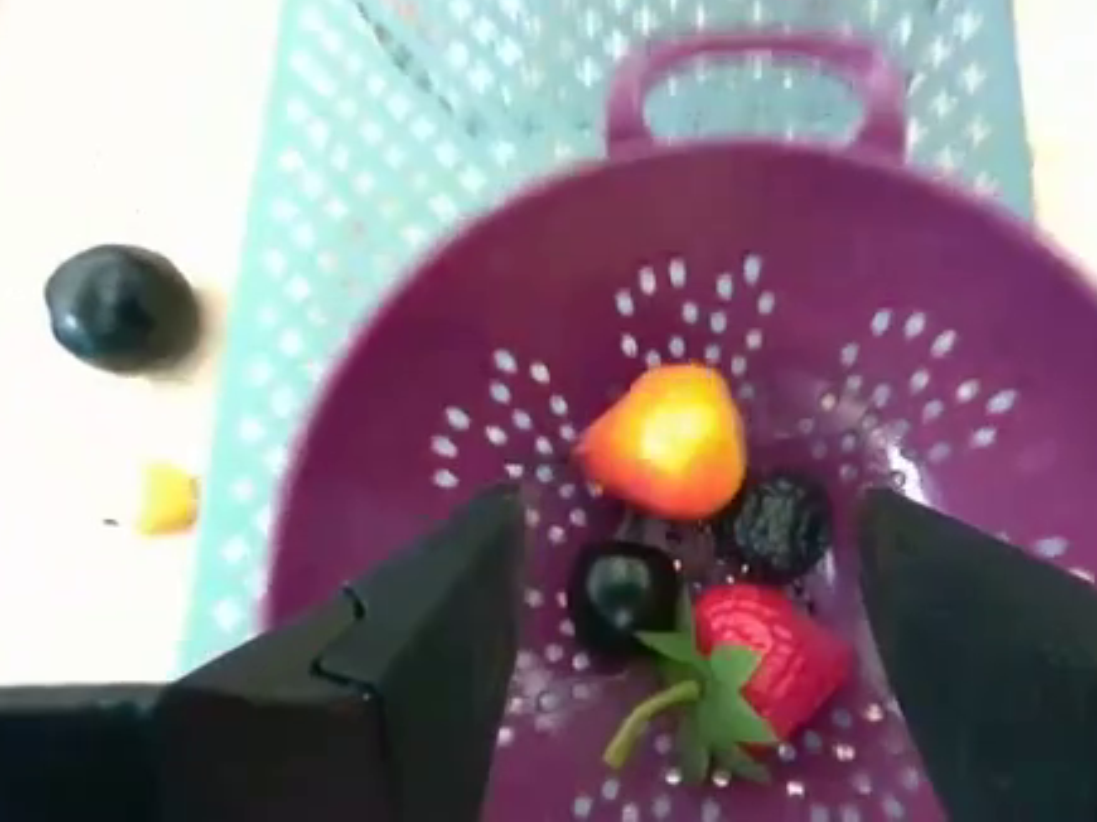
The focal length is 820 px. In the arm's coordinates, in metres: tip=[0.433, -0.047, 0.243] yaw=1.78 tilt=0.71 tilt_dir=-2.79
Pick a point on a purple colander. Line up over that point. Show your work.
Purple colander: at (815, 442)
Spot straight below the gripper: (704, 575)
Offset right in the image ≈ 0.024 m
Offset up in the image ≈ 0.027 m
Image right, in the arm's axes = (cos(yaw), sin(yaw)) = (cos(1.78), sin(1.78)) = (-0.208, 0.978)
Image up, in the arm's axes = (-sin(yaw), cos(yaw)) = (-0.978, -0.208)
Move = offset right · image right + offset up · image up = 0.024 · (-0.208, 0.978) + 0.027 · (-0.978, -0.208) = (-0.031, 0.018) m
New position = tip + move = (0.433, -0.047) + (-0.031, 0.018) = (0.402, -0.029) m
Distance to move = √((-0.031)² + 0.018²) = 0.036 m
Lined up already (within 0.02 m)? 0.036 ≥ 0.02, so no
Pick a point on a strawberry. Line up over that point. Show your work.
Strawberry: at (762, 646)
Spot straight below the gripper: (704, 575)
Offset right in the image ≈ 0.010 m
Offset up in the image ≈ -0.014 m
Image right, in the arm's axes = (cos(yaw), sin(yaw)) = (cos(1.78), sin(1.78)) = (-0.208, 0.978)
Image up, in the arm's axes = (-sin(yaw), cos(yaw)) = (-0.978, -0.208)
Move = offset right · image right + offset up · image up = 0.010 · (-0.208, 0.978) + (-0.014) · (-0.978, -0.208) = (0.012, 0.013) m
New position = tip + move = (0.433, -0.047) + (0.012, 0.013) = (0.445, -0.034) m
Distance to move = √(0.012² + 0.013²) = 0.018 m
Lined up already (within 0.02 m)? 0.018 < 0.02, so yes
